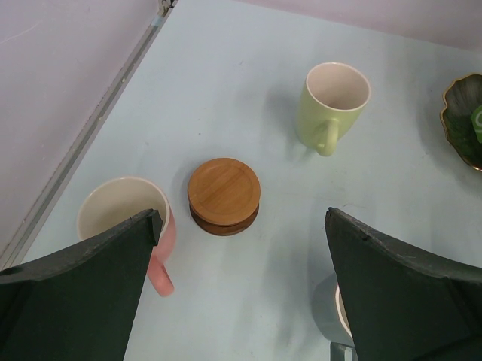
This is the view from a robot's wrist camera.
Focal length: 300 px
If the photo is cropped starting at the lower edge, would the pink mug near x=124, y=195 be removed before the yellow-green mug near x=335, y=94? Answer: yes
Turn this picture upside down. Is the yellow-green mug near x=335, y=94 then on the left or right of the pink mug near x=124, y=195? Answer: left
If this image were projected onto a thin translucent screen, which side of the pink mug near x=124, y=195 would the yellow-green mug near x=335, y=94 seem to be on, right or left, to someone standing behind the screen? Answer: left
Suppose you tipped the photo onto its side so its top edge faced right. Which of the yellow-green mug near x=335, y=94 or the pink mug near x=124, y=195 would sit nearer the left edge? Answer: the pink mug
